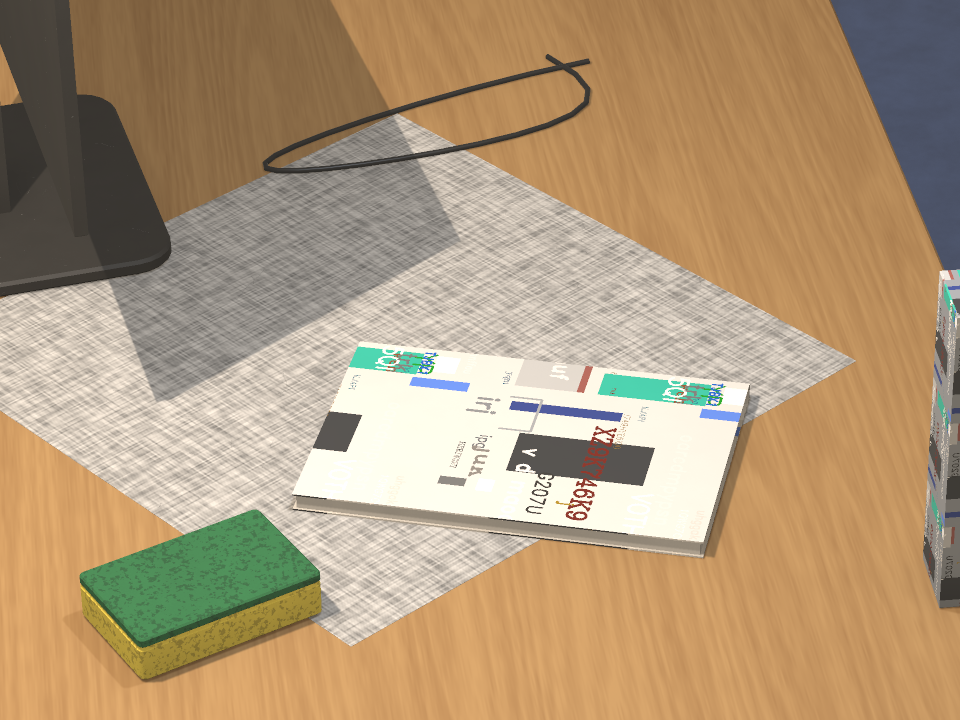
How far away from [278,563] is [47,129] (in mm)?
301

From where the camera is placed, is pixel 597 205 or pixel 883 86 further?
pixel 883 86

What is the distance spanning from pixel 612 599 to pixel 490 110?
542 mm

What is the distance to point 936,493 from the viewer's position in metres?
2.121

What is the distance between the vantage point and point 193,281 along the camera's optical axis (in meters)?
2.425

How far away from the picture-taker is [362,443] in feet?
7.404

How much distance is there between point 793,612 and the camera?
2136mm

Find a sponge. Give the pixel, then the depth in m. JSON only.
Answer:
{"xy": [200, 593], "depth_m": 2.111}

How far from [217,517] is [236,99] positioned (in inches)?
18.74

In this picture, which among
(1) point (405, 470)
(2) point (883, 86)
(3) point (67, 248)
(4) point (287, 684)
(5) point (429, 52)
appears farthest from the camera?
(2) point (883, 86)

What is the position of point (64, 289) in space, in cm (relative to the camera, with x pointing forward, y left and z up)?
(242.0, 25.7, 4.4)

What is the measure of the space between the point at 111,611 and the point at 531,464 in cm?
27.5

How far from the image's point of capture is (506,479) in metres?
2.225

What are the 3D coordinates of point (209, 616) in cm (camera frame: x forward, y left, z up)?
(209.5, 14.5, -13.7)

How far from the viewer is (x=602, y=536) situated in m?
2.187

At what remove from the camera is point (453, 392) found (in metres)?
2.299

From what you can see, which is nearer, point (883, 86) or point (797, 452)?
point (797, 452)

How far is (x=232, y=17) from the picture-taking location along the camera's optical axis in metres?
2.709
